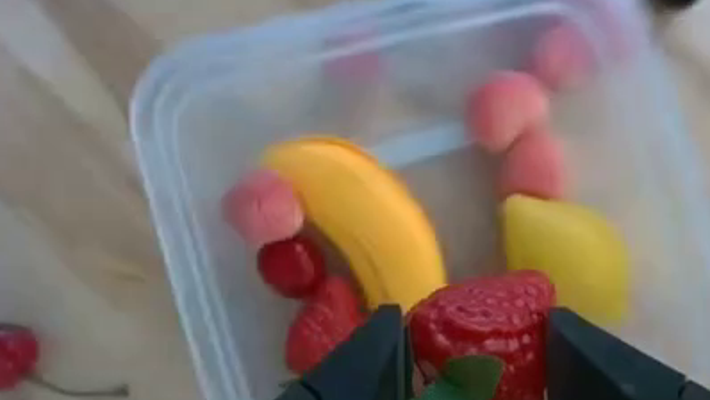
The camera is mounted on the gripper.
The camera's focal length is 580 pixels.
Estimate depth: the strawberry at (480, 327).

9.6 cm

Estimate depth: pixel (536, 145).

22.7 cm

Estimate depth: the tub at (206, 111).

24.9 cm

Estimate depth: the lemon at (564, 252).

21.1 cm

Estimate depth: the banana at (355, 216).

21.0 cm

